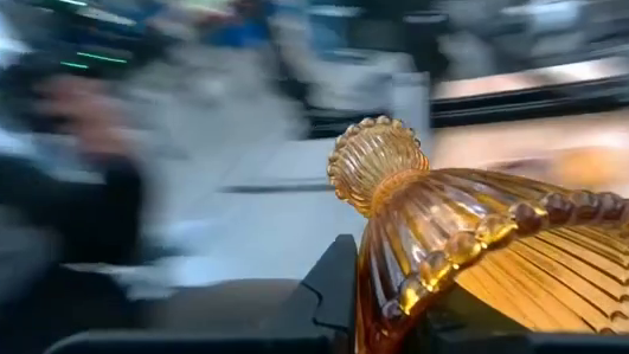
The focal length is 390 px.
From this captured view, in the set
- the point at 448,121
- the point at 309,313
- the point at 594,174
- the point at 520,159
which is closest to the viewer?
the point at 309,313

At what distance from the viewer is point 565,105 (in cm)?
55.9

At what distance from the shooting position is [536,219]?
0.215 ft

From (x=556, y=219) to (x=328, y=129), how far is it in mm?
715

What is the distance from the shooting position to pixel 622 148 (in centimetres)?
46.5

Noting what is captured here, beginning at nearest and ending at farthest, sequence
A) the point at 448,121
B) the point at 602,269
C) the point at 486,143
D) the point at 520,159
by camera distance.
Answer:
the point at 602,269, the point at 520,159, the point at 486,143, the point at 448,121

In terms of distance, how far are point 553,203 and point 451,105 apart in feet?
2.129

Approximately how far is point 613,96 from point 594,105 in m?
0.025

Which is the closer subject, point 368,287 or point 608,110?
point 368,287

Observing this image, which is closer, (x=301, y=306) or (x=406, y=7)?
(x=301, y=306)

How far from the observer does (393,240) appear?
8.0cm

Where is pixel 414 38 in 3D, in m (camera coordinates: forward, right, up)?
(0.610, 0.159, 0.221)

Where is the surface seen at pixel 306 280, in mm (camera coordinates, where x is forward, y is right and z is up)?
(76, -2, -20)

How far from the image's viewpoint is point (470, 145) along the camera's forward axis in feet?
1.921

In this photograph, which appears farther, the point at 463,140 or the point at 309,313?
the point at 463,140

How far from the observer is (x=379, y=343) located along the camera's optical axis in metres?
0.070

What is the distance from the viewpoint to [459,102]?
2.199ft

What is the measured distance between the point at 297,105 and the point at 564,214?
741 millimetres

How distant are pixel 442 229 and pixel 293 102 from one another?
0.736 meters

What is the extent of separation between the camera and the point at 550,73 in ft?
2.099

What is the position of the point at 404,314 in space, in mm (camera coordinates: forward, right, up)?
(66, 16, -24)

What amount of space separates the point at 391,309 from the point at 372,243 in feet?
0.073

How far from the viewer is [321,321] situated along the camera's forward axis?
60mm
